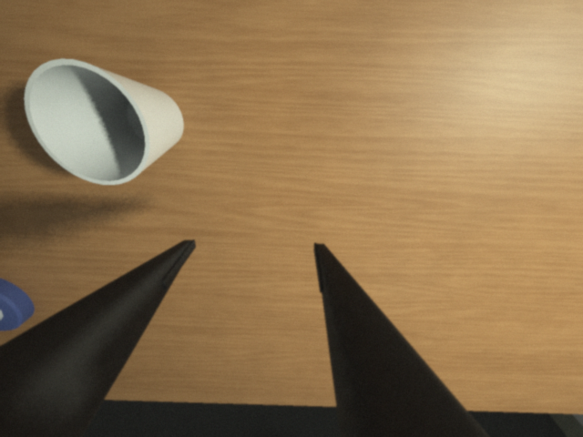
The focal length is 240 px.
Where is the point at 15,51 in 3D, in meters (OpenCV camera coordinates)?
(-0.241, -0.146, 0.207)

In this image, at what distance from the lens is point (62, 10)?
19.4cm

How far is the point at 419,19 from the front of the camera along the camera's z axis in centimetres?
19.4

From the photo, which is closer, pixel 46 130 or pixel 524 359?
pixel 46 130

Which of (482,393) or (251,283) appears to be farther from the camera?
(482,393)

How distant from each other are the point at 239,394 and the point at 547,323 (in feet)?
1.689

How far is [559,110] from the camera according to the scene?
0.223 meters

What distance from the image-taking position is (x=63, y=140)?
0.172m

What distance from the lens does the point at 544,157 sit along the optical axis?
0.242 m

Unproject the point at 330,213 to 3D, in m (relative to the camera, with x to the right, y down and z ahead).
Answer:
(0.045, -0.006, 0.273)

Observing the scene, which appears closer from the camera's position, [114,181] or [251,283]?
[114,181]

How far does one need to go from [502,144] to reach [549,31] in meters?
0.091

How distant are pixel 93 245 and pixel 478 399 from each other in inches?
26.95

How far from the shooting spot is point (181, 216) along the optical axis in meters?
0.277

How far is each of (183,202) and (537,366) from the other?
60.9 centimetres

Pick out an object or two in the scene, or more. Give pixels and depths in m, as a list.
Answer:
- cup (99, 120): 0.199 m

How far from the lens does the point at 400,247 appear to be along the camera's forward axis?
293 mm

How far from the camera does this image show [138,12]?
7.63 inches
